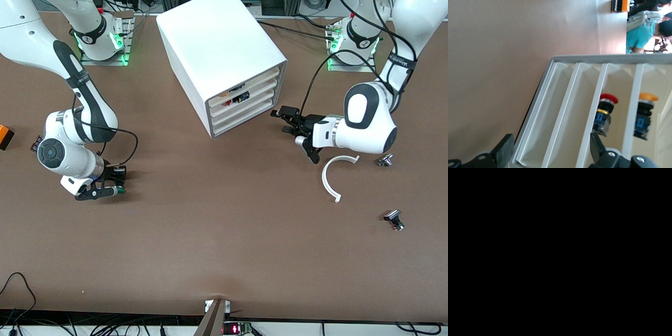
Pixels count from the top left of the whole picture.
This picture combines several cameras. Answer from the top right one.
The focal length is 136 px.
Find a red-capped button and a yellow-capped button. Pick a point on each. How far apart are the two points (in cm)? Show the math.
Red-capped button: at (605, 112), depth ≈ 24.9 cm
Yellow-capped button: at (645, 114), depth ≈ 23.2 cm
Gap in the image plane ≈ 6.4 cm
Depth gap = 24.9 - 23.2 = 1.7 cm
Distance = sqrt(gap in the image plane^2 + depth gap^2) = sqrt(6.4^2 + 1.7^2) = 6.6 cm
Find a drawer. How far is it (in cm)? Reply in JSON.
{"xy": [563, 115], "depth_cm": 28.6}
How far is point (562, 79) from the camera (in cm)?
35.1
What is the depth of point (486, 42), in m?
0.225
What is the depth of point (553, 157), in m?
0.266
